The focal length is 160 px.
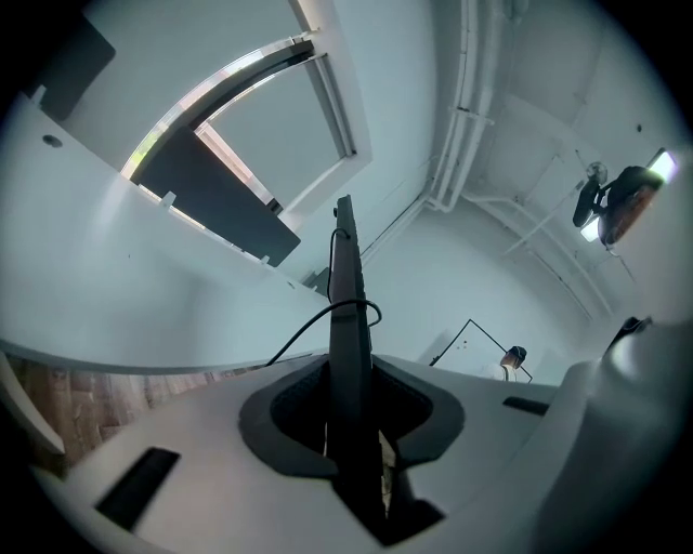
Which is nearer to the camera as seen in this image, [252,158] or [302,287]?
[252,158]

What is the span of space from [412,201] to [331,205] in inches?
57.86

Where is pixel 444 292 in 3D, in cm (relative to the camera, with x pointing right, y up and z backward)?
(130.9, -22.1, -195.4)

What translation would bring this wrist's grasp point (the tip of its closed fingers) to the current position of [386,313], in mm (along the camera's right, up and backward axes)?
(523, -435, -1957)

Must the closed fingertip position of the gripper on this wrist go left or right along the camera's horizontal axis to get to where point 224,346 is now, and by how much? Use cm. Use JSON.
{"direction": "left", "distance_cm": 23.9}

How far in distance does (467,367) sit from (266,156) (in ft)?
8.240

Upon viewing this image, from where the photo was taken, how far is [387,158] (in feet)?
3.537

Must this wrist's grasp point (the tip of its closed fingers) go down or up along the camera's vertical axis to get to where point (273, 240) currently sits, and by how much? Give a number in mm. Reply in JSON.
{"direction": "up", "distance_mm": 238}

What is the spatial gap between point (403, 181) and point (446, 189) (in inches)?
38.19

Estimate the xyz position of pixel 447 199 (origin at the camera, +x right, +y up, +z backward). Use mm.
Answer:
(1416, 1060, -1918)

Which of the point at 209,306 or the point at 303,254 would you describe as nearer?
the point at 209,306

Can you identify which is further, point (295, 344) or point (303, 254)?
point (303, 254)

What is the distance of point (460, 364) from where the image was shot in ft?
4.722

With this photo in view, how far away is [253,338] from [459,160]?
2400 mm

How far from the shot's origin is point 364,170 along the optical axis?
101.3 centimetres

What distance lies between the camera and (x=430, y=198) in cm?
197.4

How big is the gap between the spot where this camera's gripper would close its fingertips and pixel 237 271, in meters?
0.606

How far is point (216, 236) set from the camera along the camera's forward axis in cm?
59.1

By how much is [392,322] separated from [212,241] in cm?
201.7

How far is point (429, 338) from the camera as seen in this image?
187.6 centimetres

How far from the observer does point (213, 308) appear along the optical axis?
0.306 metres

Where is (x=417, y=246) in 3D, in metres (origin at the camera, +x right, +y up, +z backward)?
(1.013, 0.422, -2.163)

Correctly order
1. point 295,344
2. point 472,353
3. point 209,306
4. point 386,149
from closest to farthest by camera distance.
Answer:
point 209,306, point 295,344, point 386,149, point 472,353

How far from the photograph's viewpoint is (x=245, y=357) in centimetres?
27.9

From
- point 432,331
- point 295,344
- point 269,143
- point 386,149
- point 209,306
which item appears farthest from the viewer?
point 432,331

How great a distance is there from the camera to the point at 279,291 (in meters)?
0.757

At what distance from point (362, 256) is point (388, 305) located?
730 mm
